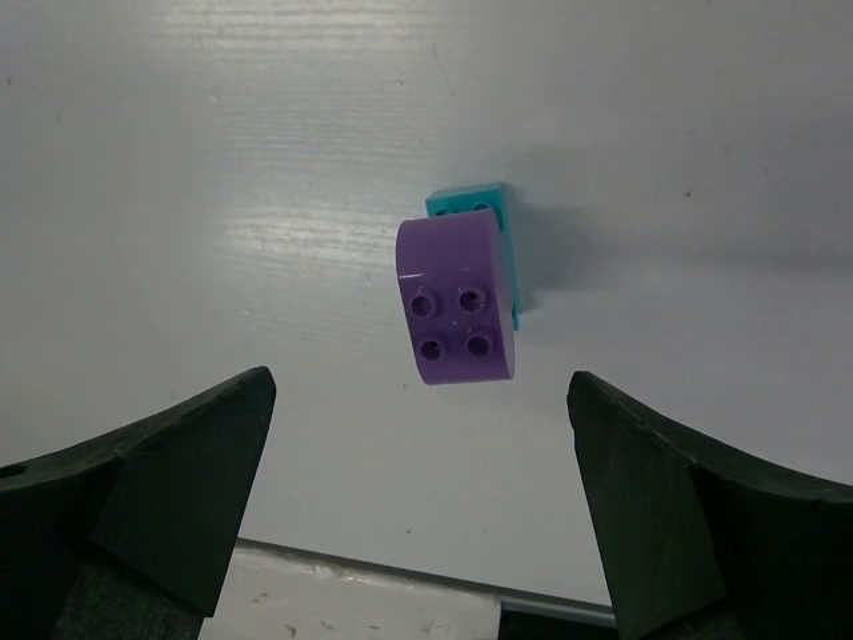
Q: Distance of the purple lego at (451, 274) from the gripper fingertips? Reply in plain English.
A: Looks like 39 mm.
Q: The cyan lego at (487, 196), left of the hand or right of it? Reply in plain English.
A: Confirmed: right.
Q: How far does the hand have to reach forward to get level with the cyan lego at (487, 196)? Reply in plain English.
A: That'd be 98 mm.
